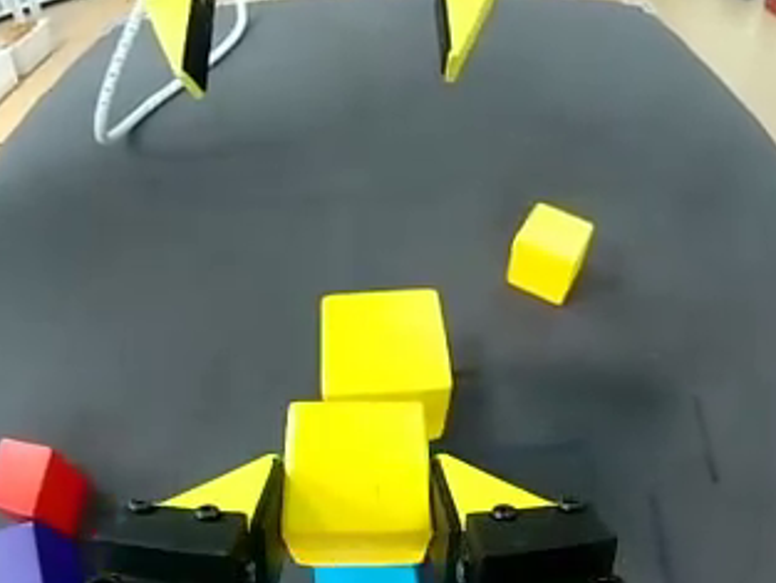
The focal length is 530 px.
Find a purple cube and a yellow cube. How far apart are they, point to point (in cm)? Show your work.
Purple cube: at (30, 576), depth: about 13.0 cm
Yellow cube: at (385, 338), depth: about 12.6 cm
Difference across the image: about 15.2 cm
Depth difference = 13.0 - 12.6 = 0.4 cm
Total distance = sqrt(difference across the image^2 + depth difference^2) = sqrt(15.2^2 + 0.4^2) = 15.2 cm
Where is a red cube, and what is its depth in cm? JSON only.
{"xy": [30, 482], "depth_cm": 15.5}
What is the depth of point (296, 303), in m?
0.249
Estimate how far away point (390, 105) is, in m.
0.365
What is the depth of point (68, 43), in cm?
269.4
